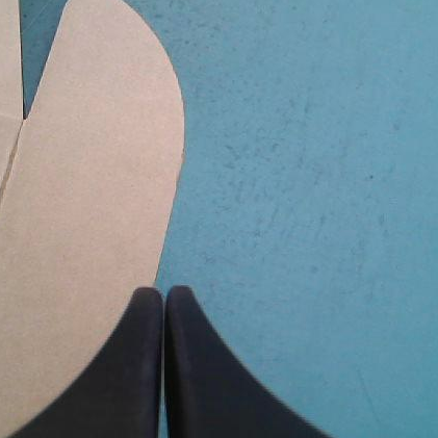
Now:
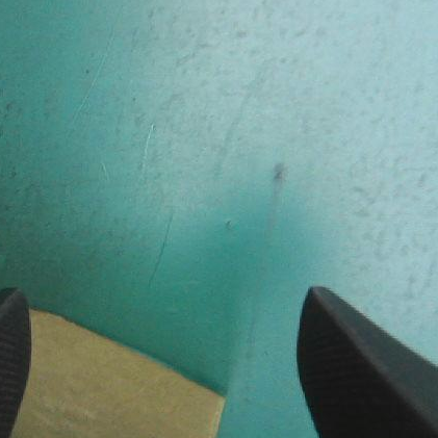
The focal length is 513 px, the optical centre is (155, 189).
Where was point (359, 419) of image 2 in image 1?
on the gripper
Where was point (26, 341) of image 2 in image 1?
on the gripper
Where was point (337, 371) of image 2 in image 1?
on the gripper
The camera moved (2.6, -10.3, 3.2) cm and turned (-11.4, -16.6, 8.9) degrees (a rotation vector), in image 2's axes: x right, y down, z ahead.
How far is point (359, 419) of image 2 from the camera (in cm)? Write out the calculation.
Same point in image 1: it moves with the camera, so can't triangulate
Depth ≈ 9.0 cm
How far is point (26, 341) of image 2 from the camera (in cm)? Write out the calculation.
Same point in image 1: it moves with the camera, so can't triangulate
Depth ≈ 11.9 cm
